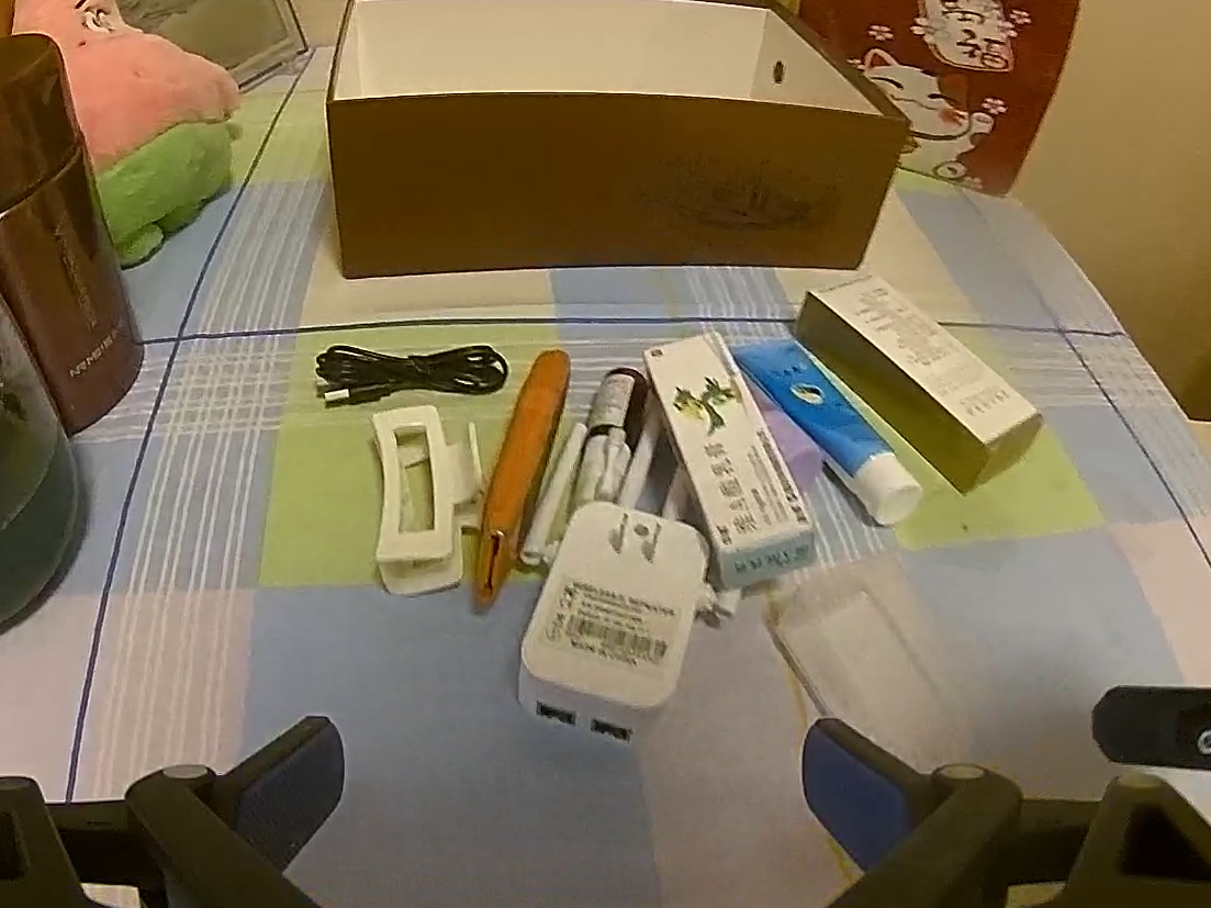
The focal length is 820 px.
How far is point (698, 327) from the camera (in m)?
0.462
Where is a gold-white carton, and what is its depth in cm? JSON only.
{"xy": [921, 388], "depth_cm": 39.7}
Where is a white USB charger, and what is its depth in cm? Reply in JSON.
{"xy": [608, 618], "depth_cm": 29.7}
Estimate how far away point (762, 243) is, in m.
0.490
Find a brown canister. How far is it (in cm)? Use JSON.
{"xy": [10, 228], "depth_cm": 28.0}
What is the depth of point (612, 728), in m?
0.293
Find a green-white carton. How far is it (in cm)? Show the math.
Position in the image: (729, 459)
Opposite edges: (684, 472), (775, 442)
Size in pixels = √((775 − 684)² + (472 − 442)²) = 96 px
Physical size ≈ 4.1 cm
Depth = focal length × physical size / size in pixels = 820 × 4.1 / 96 = 35.0 cm
